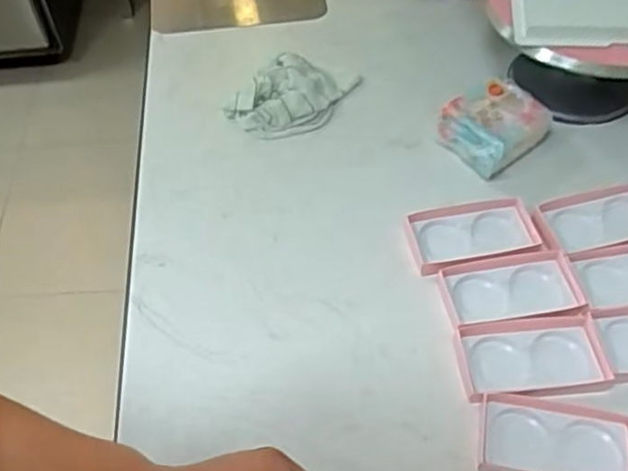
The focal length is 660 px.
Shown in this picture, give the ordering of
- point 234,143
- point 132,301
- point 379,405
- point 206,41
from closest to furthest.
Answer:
1. point 379,405
2. point 132,301
3. point 234,143
4. point 206,41

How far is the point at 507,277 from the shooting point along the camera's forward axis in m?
0.79

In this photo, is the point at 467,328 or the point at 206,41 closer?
the point at 467,328

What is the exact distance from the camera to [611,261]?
80.7 centimetres

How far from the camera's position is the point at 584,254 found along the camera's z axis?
2.664ft

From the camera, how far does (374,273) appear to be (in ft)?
2.58

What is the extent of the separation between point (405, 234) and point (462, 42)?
0.38 m

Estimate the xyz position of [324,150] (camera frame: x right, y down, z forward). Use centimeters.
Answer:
(1.2, -11.6, 93.3)

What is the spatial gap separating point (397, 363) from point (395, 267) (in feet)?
0.42

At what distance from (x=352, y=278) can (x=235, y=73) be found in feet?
1.40

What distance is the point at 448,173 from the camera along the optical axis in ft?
2.95

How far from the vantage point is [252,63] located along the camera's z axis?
40.94 inches

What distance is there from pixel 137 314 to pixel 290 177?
28.6 centimetres

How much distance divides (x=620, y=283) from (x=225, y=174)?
516 mm

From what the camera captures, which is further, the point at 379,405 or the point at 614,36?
the point at 614,36

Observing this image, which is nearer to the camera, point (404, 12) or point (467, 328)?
point (467, 328)

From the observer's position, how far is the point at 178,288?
0.79 meters

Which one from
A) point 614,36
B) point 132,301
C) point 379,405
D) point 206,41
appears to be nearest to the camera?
point 379,405

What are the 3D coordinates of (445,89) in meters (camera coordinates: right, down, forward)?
(0.183, -0.206, 0.984)

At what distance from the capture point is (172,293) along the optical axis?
2.571ft

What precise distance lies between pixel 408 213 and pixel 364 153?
121mm

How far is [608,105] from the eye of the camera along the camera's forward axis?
0.98 m

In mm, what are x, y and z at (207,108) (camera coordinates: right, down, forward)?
(-163, -189, 1000)
